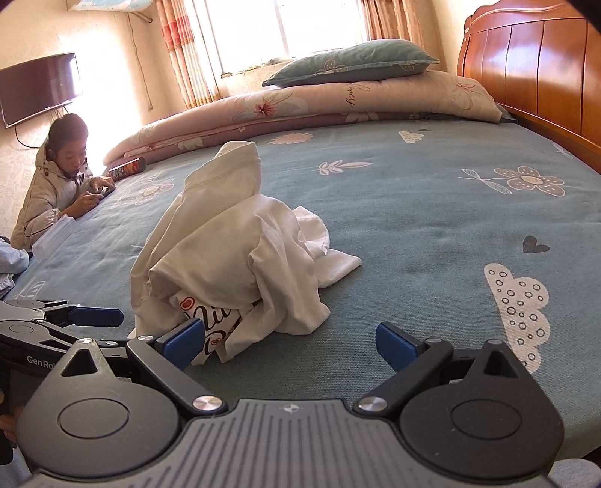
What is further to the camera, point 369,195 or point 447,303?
point 369,195

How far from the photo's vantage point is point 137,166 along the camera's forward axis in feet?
3.46

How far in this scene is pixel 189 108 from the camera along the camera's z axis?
2.42 m

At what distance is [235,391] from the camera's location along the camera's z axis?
0.665 ft

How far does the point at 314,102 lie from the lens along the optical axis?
90.9cm

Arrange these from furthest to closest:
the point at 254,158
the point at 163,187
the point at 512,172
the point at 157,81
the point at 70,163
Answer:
the point at 157,81
the point at 70,163
the point at 163,187
the point at 512,172
the point at 254,158

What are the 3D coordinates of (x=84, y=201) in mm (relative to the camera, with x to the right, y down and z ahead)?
(-757, -205, 804)

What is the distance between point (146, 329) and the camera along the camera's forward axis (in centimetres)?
23.8

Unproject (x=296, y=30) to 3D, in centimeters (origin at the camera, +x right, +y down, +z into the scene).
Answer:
(4.1, -213.2, 197.9)

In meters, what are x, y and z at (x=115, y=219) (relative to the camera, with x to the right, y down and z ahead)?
(-0.463, -0.101, 0.626)

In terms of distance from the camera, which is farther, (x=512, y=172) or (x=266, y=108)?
(x=266, y=108)

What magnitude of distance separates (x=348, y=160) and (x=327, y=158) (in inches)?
2.35

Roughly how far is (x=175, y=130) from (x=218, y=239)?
1153 millimetres

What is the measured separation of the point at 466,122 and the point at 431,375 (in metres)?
1.02

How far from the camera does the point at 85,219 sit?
0.74 m

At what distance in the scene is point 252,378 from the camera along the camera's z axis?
0.21m

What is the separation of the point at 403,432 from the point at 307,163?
0.63m

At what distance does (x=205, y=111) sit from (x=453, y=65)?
1.99 metres

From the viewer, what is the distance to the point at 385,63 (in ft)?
2.68

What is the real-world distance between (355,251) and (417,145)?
1.496 feet

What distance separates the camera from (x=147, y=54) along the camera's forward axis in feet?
6.61

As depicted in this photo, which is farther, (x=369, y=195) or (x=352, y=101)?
(x=352, y=101)

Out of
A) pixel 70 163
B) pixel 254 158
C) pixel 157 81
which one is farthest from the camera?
pixel 157 81
